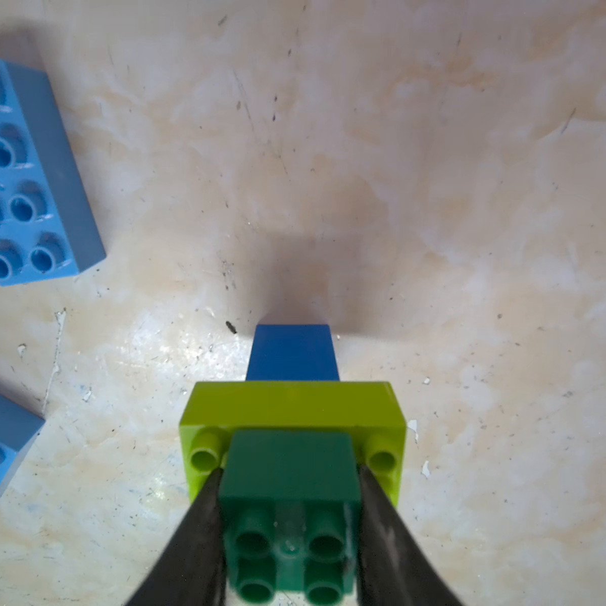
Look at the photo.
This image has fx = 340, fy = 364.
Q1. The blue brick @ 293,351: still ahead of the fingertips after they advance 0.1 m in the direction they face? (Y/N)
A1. N

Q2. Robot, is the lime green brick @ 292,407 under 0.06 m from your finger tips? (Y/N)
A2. Y

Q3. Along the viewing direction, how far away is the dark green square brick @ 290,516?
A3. about 0.071 m

